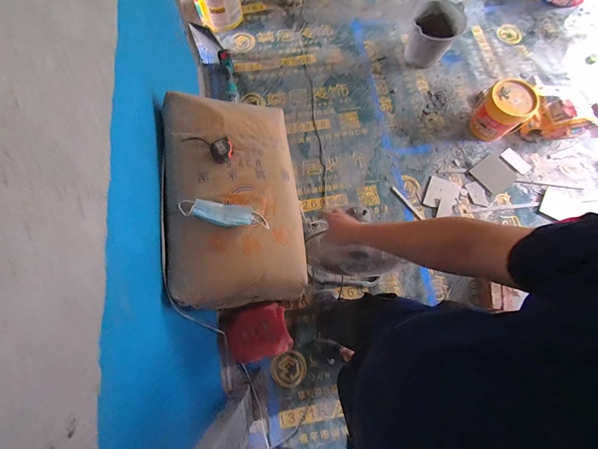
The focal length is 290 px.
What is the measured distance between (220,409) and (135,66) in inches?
46.49

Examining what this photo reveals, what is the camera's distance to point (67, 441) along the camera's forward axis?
0.409m

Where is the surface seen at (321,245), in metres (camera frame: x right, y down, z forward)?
(0.085, 0.079, 1.090)

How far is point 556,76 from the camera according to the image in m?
1.810

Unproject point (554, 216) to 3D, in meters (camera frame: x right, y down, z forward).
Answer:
(1.394, -0.042, 1.557)

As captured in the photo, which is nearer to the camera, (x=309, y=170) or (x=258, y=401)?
(x=258, y=401)

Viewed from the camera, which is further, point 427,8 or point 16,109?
point 427,8

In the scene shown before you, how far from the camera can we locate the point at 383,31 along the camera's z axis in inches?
75.05

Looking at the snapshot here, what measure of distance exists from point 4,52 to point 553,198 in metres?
2.169

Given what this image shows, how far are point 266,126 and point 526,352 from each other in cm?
87.3

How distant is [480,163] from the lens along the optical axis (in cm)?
157.7

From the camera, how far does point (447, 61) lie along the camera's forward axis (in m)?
1.784

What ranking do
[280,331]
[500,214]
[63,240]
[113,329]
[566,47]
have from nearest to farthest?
[63,240] < [113,329] < [280,331] < [500,214] < [566,47]

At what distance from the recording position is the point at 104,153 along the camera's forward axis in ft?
1.978

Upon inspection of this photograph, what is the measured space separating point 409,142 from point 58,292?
1720 millimetres

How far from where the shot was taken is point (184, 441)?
0.790 metres

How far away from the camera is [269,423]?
1.250 m

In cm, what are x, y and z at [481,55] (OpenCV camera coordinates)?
(118.1, -109.7, 184.7)

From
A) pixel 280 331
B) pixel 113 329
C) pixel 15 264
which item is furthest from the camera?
pixel 280 331

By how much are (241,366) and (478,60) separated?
2268 millimetres

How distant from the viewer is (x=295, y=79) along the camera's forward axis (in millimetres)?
1829

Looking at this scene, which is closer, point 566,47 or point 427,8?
point 427,8

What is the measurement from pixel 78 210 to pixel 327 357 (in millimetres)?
1144
